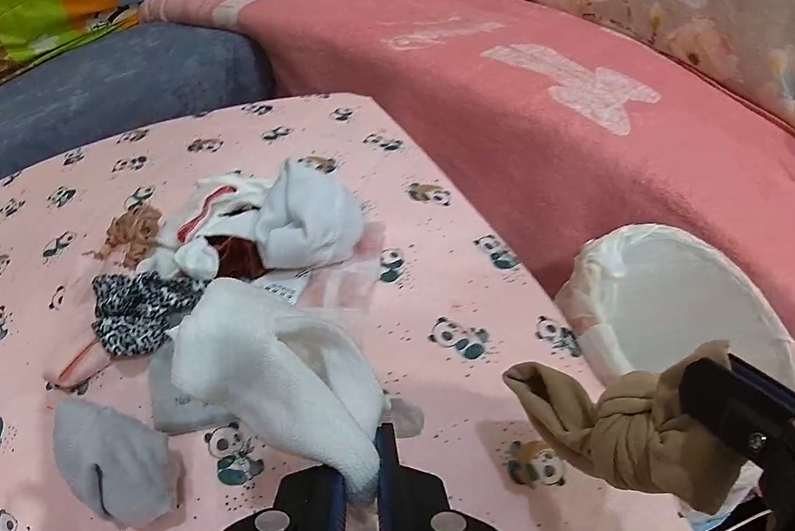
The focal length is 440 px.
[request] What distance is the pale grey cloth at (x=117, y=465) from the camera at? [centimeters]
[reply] 16 cm
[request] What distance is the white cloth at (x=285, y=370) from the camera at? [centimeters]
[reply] 10 cm
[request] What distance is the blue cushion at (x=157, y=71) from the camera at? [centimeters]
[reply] 55 cm
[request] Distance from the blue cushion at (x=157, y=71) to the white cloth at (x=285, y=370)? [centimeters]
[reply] 68 cm
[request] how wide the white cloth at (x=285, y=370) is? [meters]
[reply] 0.03 m
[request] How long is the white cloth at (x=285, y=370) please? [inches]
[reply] 2 in
